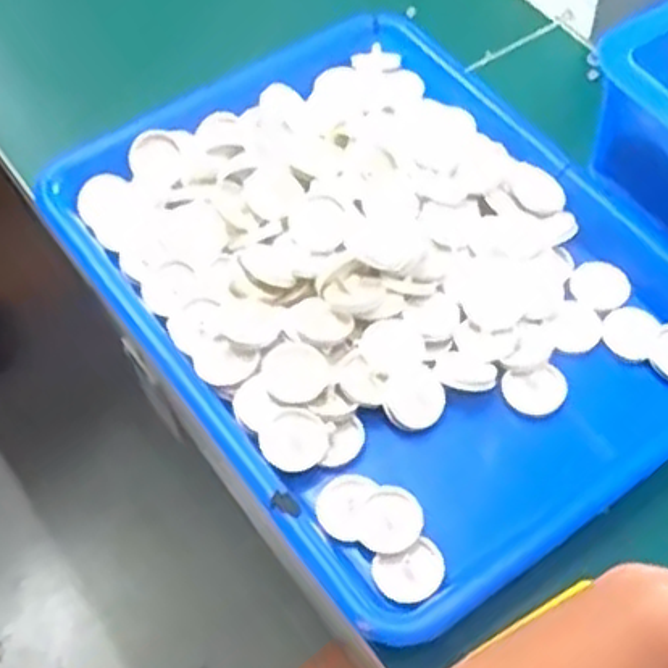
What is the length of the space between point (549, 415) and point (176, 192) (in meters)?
0.237

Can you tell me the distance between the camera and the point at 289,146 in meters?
0.549

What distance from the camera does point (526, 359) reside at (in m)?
0.490

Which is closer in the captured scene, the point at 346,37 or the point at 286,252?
the point at 286,252

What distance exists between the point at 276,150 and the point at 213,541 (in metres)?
0.743

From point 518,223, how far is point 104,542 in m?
0.907

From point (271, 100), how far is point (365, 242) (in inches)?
5.01

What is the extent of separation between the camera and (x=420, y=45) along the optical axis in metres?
0.608

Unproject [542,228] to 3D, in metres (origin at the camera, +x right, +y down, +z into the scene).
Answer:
(0.114, -0.058, 0.526)

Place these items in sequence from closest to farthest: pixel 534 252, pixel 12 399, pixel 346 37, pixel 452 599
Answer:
pixel 452 599, pixel 534 252, pixel 346 37, pixel 12 399

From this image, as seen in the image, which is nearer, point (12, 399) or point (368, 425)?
point (368, 425)

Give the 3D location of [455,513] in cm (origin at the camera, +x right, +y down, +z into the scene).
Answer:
(5.7, 8.4, 45.0)

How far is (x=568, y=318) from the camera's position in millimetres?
504

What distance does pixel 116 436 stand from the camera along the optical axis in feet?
4.556

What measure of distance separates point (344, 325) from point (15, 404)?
3.380ft

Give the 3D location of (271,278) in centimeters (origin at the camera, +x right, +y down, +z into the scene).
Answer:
(-3.2, -2.8, 50.5)

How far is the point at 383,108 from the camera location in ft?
1.927

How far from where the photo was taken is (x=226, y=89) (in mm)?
591

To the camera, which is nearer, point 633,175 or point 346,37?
point 633,175

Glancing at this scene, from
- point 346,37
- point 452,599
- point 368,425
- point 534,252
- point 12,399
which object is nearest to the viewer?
point 452,599

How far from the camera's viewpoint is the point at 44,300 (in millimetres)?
1366

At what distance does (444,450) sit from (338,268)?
109mm

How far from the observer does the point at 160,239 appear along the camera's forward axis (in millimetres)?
530
